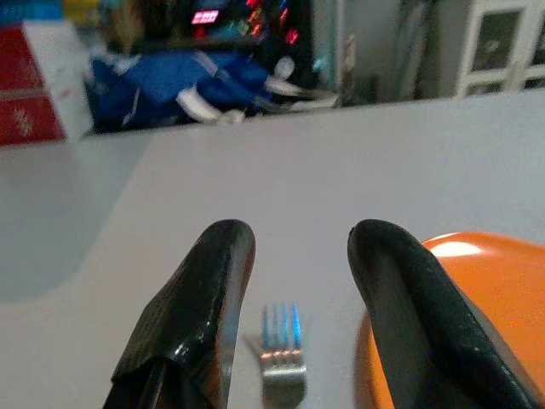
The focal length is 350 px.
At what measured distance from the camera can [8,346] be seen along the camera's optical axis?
23.5cm

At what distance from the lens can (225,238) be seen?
0.084 m

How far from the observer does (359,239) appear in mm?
94

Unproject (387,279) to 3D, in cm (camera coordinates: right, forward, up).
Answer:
(2.6, 7.8, -1.8)

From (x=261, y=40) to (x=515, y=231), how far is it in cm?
78.7

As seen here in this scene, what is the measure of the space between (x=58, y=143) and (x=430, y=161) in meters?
0.609

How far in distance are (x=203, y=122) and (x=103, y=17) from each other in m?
0.434

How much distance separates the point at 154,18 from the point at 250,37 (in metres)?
0.345

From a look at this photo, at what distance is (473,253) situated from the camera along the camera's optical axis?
26.9 centimetres

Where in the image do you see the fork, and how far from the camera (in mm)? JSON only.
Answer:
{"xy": [281, 357], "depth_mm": 206}

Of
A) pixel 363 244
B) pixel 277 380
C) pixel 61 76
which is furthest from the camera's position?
pixel 61 76

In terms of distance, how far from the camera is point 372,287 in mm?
88

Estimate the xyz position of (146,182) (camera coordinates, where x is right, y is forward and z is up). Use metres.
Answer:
(-0.164, 0.444, 0.025)

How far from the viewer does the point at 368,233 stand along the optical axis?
0.297 ft

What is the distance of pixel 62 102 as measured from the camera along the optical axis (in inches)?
24.62

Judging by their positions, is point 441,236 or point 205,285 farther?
point 441,236

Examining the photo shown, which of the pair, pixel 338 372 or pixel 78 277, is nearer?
pixel 338 372

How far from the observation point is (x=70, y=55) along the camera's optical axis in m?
0.669
